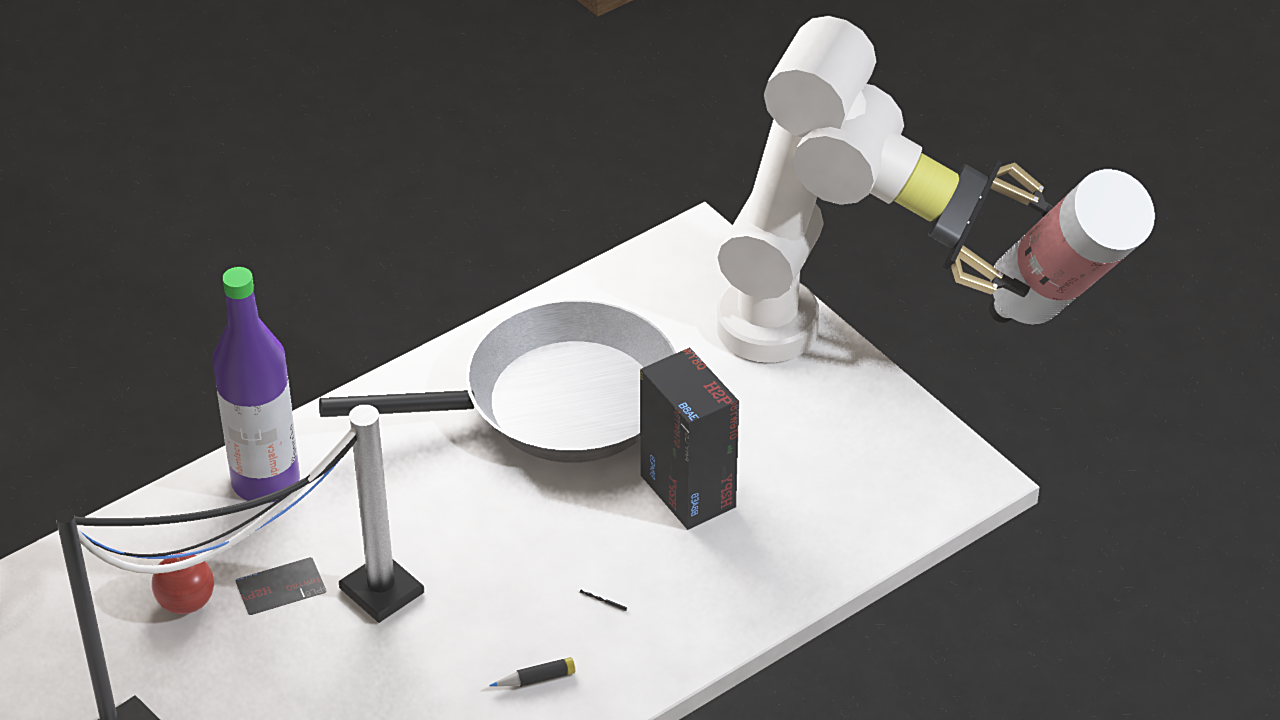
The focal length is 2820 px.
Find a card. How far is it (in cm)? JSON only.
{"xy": [280, 586], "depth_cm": 299.2}
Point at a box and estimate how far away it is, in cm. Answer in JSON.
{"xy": [688, 437], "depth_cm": 294.7}
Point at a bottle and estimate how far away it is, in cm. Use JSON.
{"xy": [1074, 246], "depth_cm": 290.2}
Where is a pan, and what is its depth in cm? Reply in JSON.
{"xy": [548, 380], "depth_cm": 320.7}
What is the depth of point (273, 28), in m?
5.04
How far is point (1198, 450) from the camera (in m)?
4.29
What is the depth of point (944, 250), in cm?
461.0
